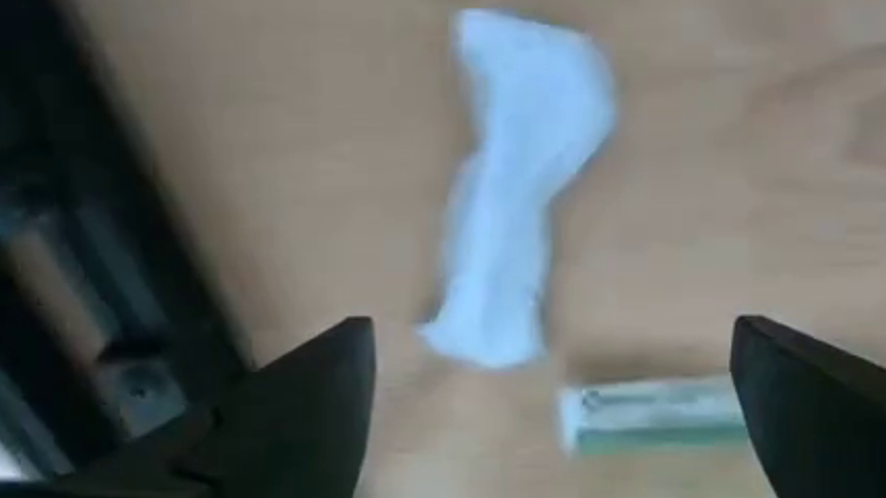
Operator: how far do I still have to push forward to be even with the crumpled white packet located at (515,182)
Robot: It's 29 millimeters.
